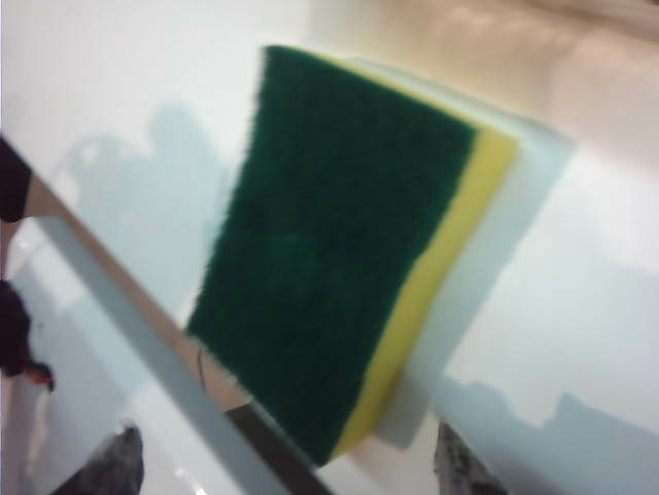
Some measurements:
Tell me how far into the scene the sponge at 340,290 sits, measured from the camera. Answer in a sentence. By my estimate, the sponge at 340,290 is 4.9 in from the camera.
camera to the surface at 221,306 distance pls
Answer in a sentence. The surface at 221,306 has a depth from the camera of 6.1 in.
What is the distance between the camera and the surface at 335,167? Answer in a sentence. The camera sees the surface at 335,167 at a depth of 4.8 in.
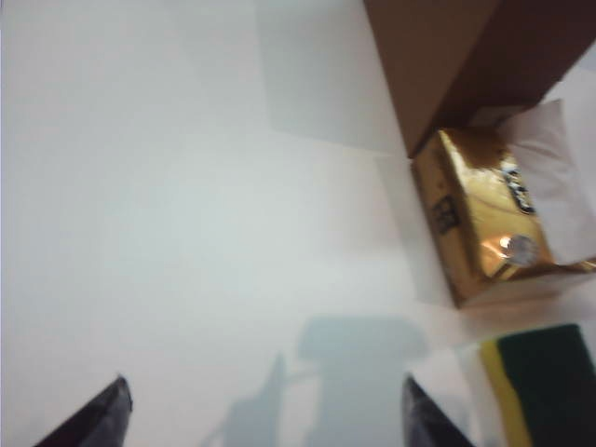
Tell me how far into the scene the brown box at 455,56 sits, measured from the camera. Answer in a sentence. By my estimate, the brown box at 455,56 is 11.7 in from the camera.
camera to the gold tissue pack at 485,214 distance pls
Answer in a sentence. The gold tissue pack at 485,214 has a depth from the camera of 12.0 in.
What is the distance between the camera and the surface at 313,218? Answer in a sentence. The camera sees the surface at 313,218 at a depth of 13.7 in.
